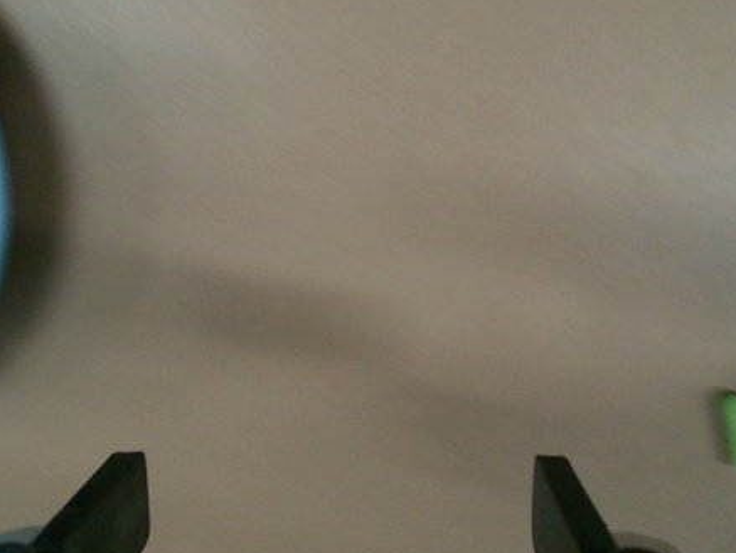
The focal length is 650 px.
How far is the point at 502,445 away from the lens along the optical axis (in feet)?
0.848

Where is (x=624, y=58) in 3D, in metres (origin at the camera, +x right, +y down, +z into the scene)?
(0.090, -0.077, 0.224)

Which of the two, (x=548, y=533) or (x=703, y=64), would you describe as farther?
(x=703, y=64)

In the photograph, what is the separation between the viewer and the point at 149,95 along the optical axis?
236 mm

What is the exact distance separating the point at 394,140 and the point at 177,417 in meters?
0.138

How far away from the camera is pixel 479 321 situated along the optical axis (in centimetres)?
24.8

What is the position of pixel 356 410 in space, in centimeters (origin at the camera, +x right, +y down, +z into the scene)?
(-0.5, 5.2, 25.9)

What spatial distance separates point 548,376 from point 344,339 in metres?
0.080

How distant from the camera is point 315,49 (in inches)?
9.03

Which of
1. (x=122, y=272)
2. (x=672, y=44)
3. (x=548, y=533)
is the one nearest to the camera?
(x=548, y=533)

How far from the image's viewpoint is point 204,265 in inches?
9.81

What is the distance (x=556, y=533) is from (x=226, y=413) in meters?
0.162

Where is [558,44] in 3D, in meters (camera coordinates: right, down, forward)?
(0.067, -0.081, 0.224)

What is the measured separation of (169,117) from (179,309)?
0.073 meters

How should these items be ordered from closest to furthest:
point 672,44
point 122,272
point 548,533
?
point 548,533 < point 672,44 < point 122,272

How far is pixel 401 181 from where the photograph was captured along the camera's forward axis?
0.238 metres

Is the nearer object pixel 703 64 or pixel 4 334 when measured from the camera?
pixel 703 64

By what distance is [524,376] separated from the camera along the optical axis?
252 millimetres

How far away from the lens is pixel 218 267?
0.249 meters

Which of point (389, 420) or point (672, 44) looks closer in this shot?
point (672, 44)

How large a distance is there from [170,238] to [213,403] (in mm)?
67

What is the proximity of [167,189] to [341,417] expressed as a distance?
11.0 centimetres

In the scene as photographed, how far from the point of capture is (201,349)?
257mm
